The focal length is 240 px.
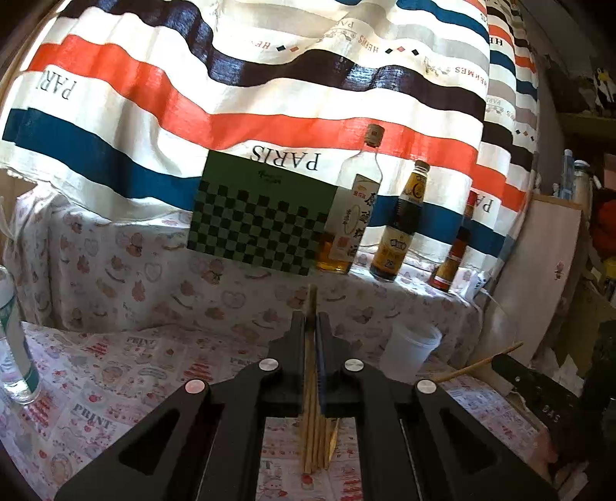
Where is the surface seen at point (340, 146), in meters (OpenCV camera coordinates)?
(0.059, -0.192, 0.374)

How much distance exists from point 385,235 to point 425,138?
0.221 meters

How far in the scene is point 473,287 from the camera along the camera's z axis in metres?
0.504

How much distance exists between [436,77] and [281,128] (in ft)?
1.178

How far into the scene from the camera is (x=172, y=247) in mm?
300

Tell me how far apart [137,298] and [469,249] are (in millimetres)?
692

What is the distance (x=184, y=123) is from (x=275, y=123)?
0.488 ft

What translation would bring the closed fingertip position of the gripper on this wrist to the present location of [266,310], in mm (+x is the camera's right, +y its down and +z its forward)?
(-60, 47, 223)

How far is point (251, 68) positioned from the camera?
310mm

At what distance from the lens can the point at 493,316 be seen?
469 millimetres

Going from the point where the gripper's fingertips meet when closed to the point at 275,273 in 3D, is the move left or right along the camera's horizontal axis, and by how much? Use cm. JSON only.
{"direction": "left", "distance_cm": 4.4}

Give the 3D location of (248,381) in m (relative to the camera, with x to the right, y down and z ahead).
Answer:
(-0.019, 0.041, 0.069)

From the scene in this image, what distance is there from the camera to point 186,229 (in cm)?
33.0

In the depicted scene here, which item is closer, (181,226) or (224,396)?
(224,396)

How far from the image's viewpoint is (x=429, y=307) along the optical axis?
0.443 m

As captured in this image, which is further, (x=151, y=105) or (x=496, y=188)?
(x=496, y=188)

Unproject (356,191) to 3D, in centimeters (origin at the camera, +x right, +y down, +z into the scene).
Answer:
(7.6, -10.1, 34.4)

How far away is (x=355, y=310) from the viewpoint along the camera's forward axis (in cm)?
39.8

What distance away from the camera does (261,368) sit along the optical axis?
0.076m

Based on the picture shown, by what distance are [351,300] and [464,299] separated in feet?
1.147

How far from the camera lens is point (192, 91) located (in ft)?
0.902

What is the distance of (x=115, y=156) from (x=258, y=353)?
386 mm

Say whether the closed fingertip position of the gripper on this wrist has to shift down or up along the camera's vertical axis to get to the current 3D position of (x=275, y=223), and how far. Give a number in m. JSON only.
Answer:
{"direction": "up", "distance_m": 0.078}

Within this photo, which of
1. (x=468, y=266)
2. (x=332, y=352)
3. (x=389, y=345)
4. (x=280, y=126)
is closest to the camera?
(x=332, y=352)

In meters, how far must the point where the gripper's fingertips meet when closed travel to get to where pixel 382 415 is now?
0.081

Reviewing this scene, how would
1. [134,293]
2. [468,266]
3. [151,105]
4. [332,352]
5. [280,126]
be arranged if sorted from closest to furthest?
[332,352] < [151,105] < [134,293] < [280,126] < [468,266]
